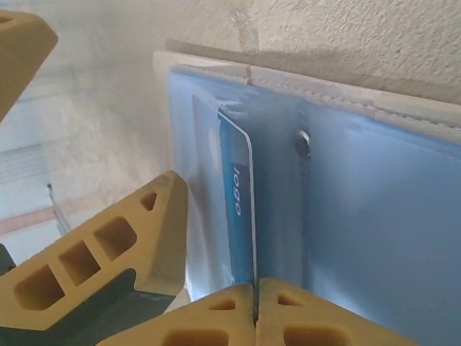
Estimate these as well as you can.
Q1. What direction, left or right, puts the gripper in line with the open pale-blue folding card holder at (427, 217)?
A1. Right.

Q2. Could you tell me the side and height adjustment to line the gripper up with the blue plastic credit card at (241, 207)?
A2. Left 0.5 cm / up 0.9 cm.

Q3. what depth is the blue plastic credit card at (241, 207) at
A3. 11.2 cm.

